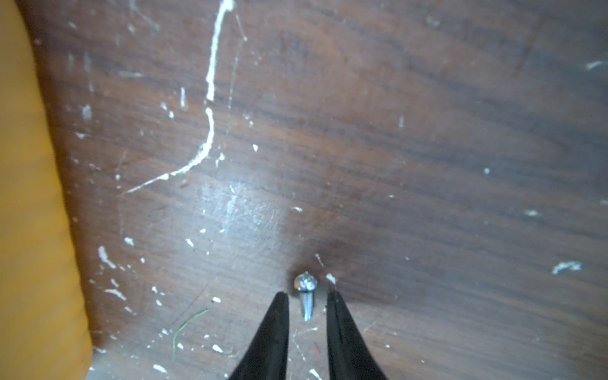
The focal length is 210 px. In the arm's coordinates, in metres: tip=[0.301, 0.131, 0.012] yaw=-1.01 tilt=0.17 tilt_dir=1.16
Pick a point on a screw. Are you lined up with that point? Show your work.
Screw: pixel (306, 297)
Spot straight below the gripper: (305, 302)
Error right in the image ≈ 0.000 m
Error up in the image ≈ 0.002 m
Image right, in the arm's axes = (cos(yaw), sin(yaw)) = (cos(-1.01), sin(-1.01)) = (0.532, -0.847)
Image up, in the arm's axes = (-sin(yaw), cos(yaw)) = (0.847, 0.532)
Move = error right × image right + error up × image up = 0.000 × (0.532, -0.847) + 0.002 × (0.847, 0.532) = (0.002, 0.001) m
New position = tip + move = (0.301, 0.131) + (0.002, 0.001) = (0.303, 0.132) m
Length of the move = √(0.002² + 0.001²) = 0.002 m
Lined up (within 0.02 m)? 0.002 < 0.02, so yes
